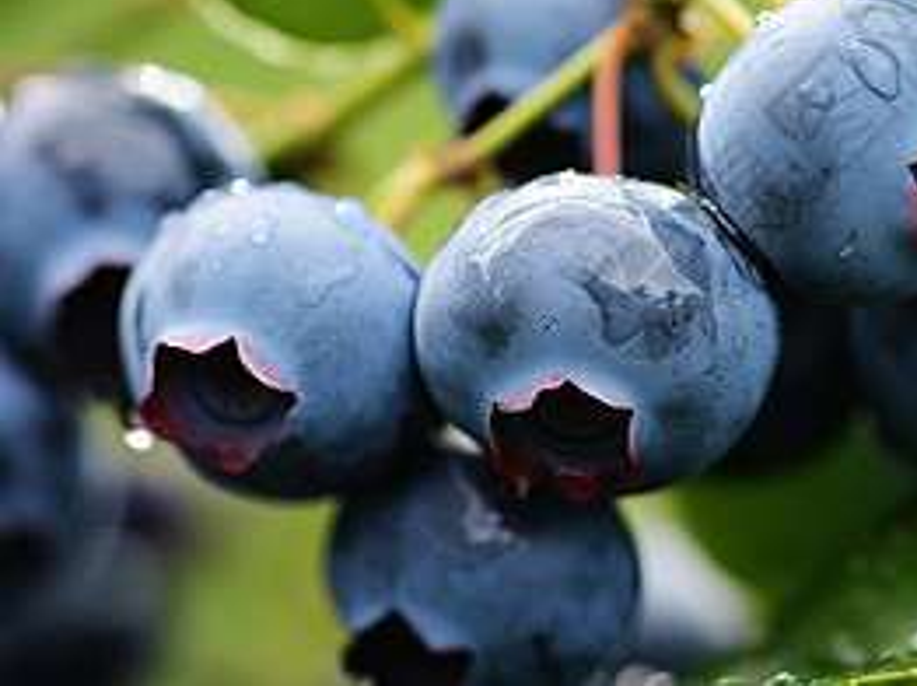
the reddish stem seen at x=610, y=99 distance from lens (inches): 5.1
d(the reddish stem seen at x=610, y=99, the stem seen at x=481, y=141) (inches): 0.3
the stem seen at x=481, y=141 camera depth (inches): 5.2
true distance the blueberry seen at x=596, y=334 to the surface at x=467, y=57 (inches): 1.0
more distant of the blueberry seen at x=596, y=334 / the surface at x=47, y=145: surface at x=47, y=145
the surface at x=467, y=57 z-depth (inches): 5.4
